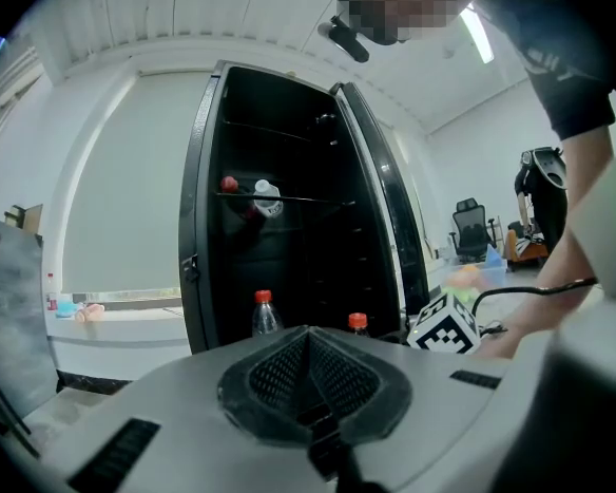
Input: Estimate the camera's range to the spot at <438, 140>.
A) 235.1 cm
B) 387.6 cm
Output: A) 235.1 cm
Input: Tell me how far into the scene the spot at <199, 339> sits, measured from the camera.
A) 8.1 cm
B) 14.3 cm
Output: B) 14.3 cm
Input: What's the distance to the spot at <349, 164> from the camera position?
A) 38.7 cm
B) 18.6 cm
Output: A) 38.7 cm
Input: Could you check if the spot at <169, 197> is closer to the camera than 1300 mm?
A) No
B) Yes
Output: B) Yes
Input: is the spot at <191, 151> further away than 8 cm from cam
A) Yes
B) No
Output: A) Yes
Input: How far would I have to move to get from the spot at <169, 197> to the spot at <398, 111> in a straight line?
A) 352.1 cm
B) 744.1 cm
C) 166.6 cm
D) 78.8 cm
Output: A) 352.1 cm
